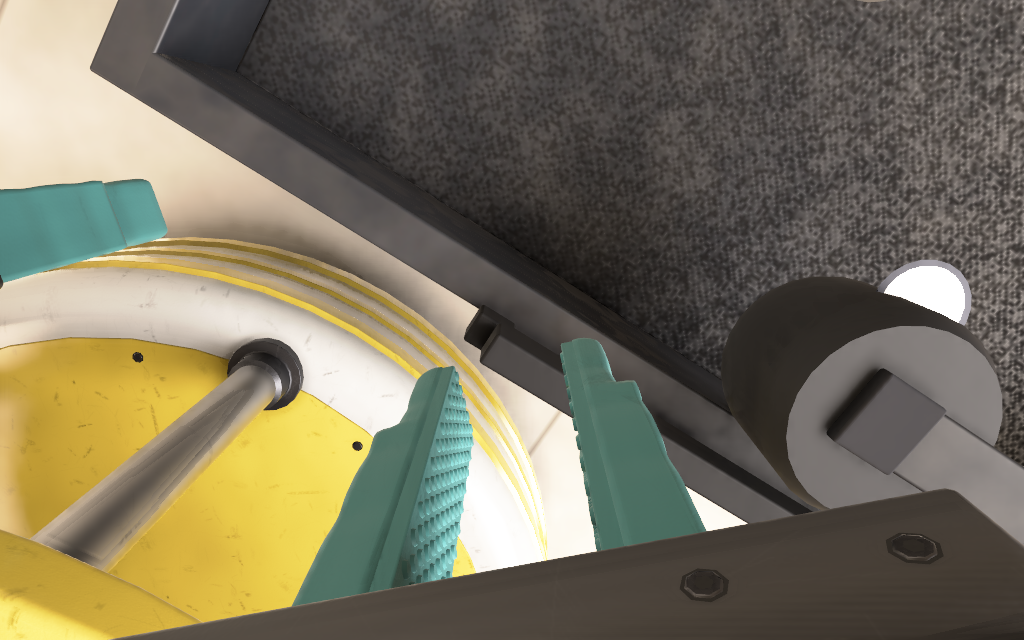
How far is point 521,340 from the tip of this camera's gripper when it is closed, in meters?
0.167

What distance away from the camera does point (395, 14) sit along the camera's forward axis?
0.420 m

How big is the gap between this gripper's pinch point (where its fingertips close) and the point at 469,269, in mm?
192

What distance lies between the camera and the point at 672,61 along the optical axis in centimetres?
42.7

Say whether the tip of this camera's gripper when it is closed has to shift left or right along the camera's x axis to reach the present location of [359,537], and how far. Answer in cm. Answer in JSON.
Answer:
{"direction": "left", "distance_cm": 2.7}

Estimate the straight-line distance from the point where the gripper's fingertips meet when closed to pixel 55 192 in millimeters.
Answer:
159

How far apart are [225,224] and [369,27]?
0.256m

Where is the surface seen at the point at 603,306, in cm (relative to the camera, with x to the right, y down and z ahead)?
(6.8, -1.0, 46.9)

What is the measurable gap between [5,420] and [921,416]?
53.9cm

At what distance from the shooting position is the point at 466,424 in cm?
18.0

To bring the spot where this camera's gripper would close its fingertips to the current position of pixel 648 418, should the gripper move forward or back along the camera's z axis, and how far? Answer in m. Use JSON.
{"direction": "back", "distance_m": 0.061}

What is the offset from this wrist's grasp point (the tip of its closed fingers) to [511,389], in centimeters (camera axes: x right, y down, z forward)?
(-0.2, 4.8, 44.0)

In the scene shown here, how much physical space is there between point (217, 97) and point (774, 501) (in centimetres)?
38.6

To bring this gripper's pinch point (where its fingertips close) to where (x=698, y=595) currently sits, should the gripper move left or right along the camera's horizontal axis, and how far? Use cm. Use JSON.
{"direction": "right", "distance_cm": 1.7}

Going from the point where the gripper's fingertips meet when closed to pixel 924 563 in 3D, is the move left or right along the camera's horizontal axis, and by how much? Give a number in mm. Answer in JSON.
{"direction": "right", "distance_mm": 38}

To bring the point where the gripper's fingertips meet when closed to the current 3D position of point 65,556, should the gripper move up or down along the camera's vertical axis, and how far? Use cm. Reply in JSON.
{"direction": "down", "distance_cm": 5.0}

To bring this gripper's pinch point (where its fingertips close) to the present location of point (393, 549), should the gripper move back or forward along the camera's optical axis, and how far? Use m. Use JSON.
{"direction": "back", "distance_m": 0.083}

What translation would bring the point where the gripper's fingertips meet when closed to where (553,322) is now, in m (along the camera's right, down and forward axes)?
(0.024, -0.019, 0.192)

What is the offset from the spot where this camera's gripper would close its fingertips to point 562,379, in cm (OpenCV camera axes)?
(2.6, 1.2, 15.9)

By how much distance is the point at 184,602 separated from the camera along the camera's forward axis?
457 millimetres
